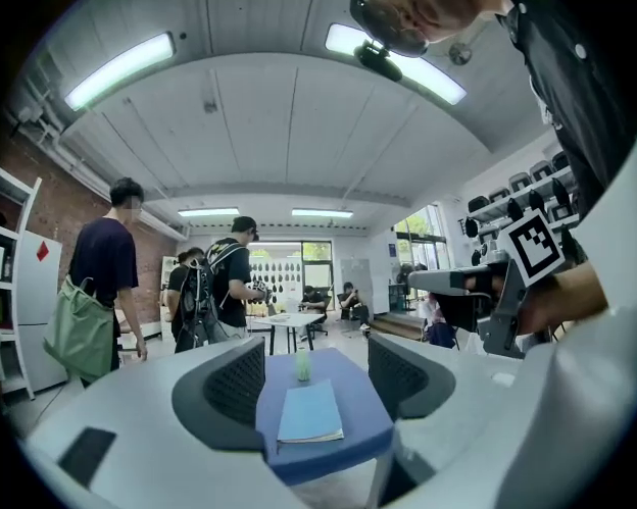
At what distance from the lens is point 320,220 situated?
14.322 ft

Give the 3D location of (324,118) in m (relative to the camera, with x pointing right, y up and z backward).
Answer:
(0.059, 1.575, -1.459)

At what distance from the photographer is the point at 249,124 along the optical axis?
142.8 centimetres

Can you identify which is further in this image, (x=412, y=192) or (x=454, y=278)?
(x=412, y=192)

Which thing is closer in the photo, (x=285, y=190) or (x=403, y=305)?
(x=285, y=190)

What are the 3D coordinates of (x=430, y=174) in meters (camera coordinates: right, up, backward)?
(2.104, 1.523, -2.361)

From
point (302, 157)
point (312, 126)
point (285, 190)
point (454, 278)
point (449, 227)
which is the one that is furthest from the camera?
point (449, 227)

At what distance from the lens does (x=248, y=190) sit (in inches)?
97.61

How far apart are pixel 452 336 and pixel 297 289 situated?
3.934 meters

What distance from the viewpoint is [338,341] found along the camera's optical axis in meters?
2.987

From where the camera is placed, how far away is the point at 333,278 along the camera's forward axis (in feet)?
15.957

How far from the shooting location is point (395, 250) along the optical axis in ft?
17.561

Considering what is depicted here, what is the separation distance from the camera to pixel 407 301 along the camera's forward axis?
14.855 ft

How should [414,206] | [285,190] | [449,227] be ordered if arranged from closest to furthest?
[285,190] < [414,206] < [449,227]

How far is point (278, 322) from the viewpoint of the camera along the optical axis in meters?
1.692

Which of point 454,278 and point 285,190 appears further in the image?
point 285,190

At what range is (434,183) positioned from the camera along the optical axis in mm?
2578

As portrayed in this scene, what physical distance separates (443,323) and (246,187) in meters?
3.560

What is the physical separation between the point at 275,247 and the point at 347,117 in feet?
12.806

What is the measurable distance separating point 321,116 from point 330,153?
0.598 m

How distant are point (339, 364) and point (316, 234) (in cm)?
428.9

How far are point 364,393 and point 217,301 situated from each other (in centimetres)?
96.5

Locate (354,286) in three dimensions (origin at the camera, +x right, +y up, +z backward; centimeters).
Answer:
(100.3, -87.8, -415.9)
